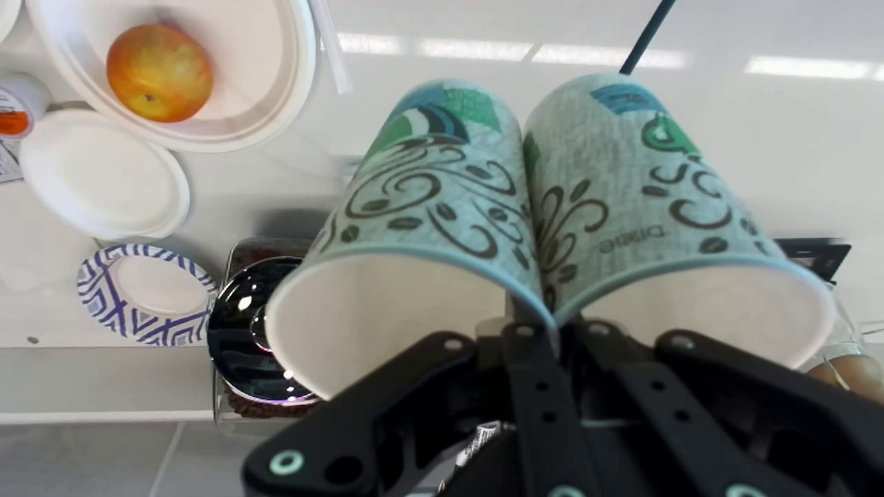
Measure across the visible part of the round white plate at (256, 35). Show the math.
True span ≈ 21.3 cm
Edges: (64, 76), (313, 76)
Apparent span = 313 - 64 = 249 px
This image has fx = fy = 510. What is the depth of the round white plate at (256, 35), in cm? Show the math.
Distance = focal length · true span / apparent span = 510 · 21.3 / 249 = 43.6 cm
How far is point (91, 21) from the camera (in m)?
0.428
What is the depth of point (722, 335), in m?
0.160
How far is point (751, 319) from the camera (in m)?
0.153
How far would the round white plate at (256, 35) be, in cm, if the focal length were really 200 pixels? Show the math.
Distance = focal length · true span / apparent span = 200 · 21.3 / 249 = 17.1 cm
